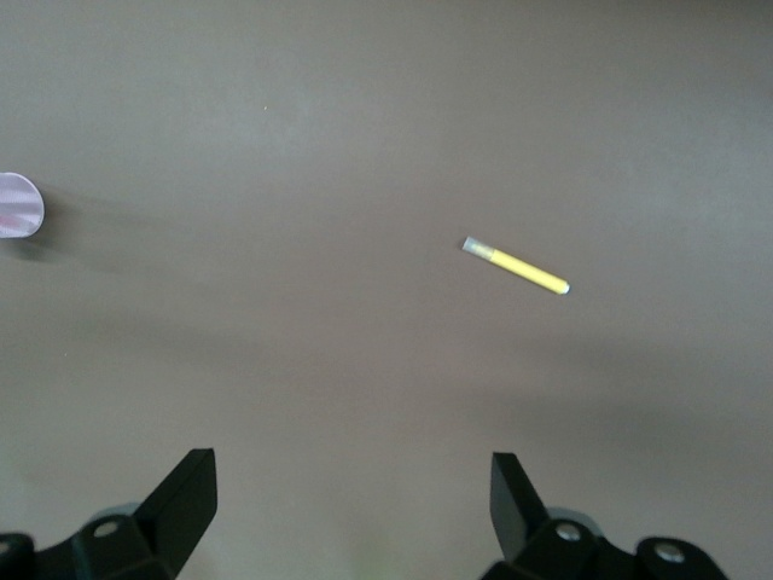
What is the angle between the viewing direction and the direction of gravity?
12 degrees

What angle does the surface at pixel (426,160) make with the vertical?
90 degrees

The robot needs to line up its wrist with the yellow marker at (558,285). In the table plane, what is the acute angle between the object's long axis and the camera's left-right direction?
24 degrees

